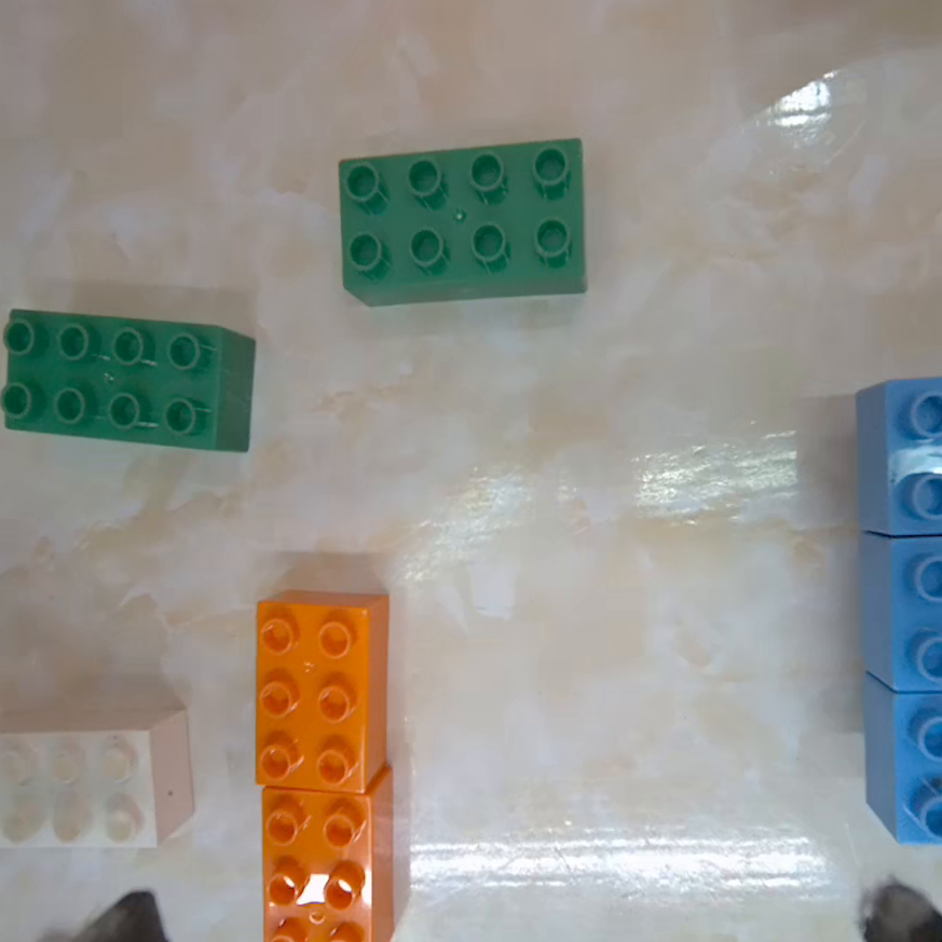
In a Cartesian frame with y pointing up over the image, would subtracting the y of the green brick seen at x=463, y=222 from the y of the small orange lego brick seen at x=326, y=829 give a negative or positive number? -> Negative
Moving your eyes upward from the bottom of the picture, which do you hit first: the green brick seen at x=463, y=222 or the small orange lego brick seen at x=326, y=829? -> The small orange lego brick
